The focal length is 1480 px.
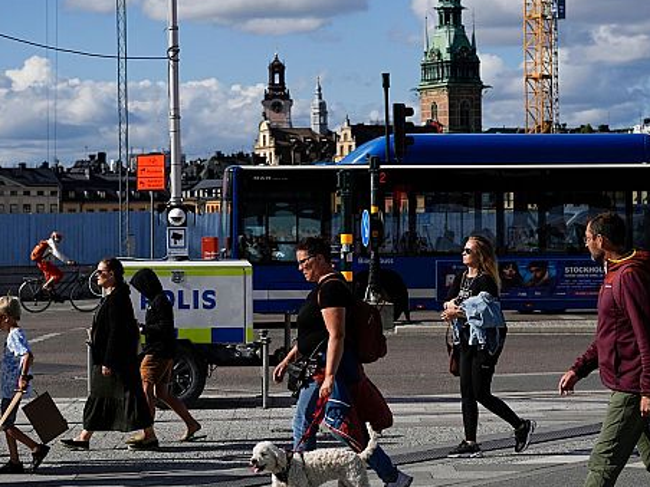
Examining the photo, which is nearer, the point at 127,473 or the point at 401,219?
the point at 127,473

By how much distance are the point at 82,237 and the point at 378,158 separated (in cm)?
1904

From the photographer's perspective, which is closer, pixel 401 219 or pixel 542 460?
pixel 542 460

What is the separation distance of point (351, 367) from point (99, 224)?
3595cm

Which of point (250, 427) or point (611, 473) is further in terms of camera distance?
point (250, 427)

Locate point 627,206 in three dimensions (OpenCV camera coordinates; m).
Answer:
(5.67, -0.71, 28.27)

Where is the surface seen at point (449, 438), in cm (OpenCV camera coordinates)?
(102, 162, 1239)

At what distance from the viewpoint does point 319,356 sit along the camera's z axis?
9275 millimetres

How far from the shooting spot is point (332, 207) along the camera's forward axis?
2746 centimetres

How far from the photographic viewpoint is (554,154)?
2867 centimetres

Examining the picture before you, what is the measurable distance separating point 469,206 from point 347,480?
64.2 feet

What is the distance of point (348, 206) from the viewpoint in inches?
1050

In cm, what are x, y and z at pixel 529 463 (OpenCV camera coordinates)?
(151, 162, 1109)

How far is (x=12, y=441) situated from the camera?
1064 centimetres

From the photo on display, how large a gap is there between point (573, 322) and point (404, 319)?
333 cm

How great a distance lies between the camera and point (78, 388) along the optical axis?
1672cm

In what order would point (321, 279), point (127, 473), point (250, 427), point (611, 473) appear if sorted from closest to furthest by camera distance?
point (611, 473)
point (321, 279)
point (127, 473)
point (250, 427)

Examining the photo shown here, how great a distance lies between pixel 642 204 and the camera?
28.4 metres

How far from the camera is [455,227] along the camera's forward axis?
27868mm

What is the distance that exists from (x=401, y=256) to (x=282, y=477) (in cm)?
1918

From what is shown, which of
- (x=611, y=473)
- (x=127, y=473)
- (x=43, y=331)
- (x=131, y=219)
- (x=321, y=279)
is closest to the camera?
(x=611, y=473)

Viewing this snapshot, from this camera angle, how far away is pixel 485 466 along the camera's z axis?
1098 cm

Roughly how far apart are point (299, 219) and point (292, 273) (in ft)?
3.75
